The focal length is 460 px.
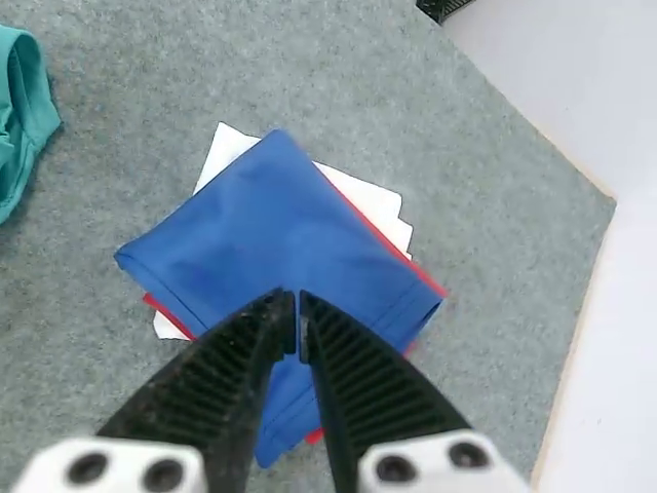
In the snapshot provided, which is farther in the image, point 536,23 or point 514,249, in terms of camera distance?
point 536,23

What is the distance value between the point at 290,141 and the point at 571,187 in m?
0.34

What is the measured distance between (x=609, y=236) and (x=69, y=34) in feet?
1.84

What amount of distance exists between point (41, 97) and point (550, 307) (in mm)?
473

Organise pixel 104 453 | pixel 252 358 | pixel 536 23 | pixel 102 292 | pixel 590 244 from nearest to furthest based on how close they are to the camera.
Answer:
pixel 104 453 < pixel 252 358 < pixel 102 292 < pixel 590 244 < pixel 536 23

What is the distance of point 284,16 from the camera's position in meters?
0.36

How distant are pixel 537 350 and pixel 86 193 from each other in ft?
1.40

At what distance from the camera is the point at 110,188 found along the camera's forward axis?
29.8 centimetres

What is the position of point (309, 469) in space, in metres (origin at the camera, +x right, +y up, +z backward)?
(-0.010, -0.172, -0.354)

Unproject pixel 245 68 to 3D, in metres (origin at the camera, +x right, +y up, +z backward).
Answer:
(-0.056, 0.127, -0.343)

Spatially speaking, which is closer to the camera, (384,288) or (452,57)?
(384,288)

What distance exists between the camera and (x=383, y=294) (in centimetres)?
29.7

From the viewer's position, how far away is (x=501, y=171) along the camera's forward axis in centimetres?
45.6

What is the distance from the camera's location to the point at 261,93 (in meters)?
0.35

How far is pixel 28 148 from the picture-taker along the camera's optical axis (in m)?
0.27

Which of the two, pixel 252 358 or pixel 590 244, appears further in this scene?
pixel 590 244

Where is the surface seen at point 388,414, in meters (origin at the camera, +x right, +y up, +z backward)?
(0.013, -0.033, -0.089)

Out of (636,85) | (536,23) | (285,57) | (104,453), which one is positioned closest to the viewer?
(104,453)

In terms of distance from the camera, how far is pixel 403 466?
0.249 feet

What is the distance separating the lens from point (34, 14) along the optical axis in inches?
11.13

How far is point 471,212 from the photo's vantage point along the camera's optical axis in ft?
1.43

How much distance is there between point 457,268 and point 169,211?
256 mm

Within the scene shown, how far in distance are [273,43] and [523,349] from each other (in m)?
0.36
